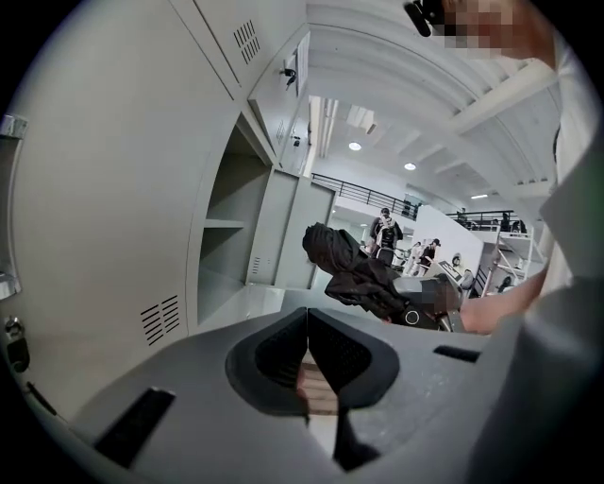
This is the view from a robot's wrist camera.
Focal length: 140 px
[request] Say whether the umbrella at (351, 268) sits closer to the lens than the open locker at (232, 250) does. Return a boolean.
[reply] True
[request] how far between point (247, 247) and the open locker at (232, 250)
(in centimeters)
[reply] Straight line: 6.1 cm.
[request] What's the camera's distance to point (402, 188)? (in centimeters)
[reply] It's roughly 550.0 cm from the lens.
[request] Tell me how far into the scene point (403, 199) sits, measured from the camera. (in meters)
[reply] Looks like 5.610 m.
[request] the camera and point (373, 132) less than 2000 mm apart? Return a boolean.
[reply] False
